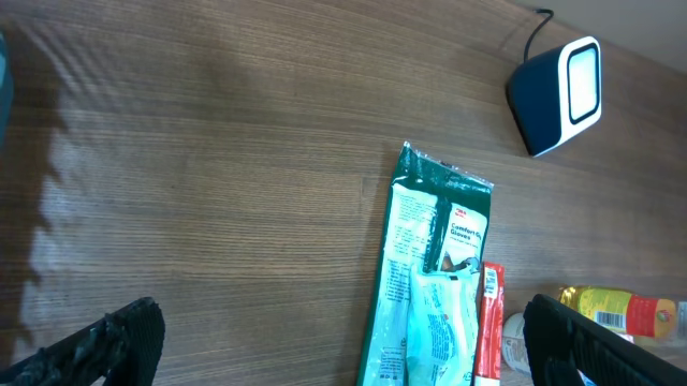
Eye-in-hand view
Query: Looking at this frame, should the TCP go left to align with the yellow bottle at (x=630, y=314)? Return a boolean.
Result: false
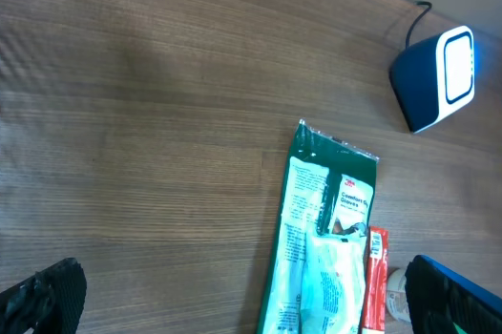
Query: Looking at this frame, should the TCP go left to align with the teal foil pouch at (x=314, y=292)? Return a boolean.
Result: false
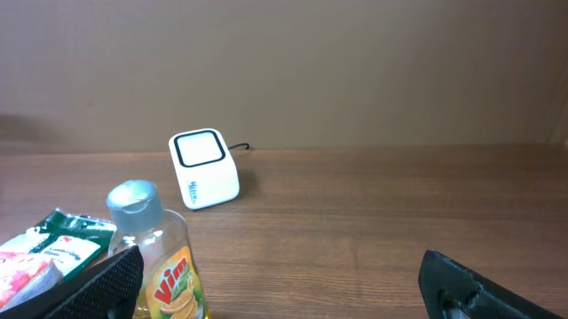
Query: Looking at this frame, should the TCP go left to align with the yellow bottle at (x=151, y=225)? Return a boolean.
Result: true
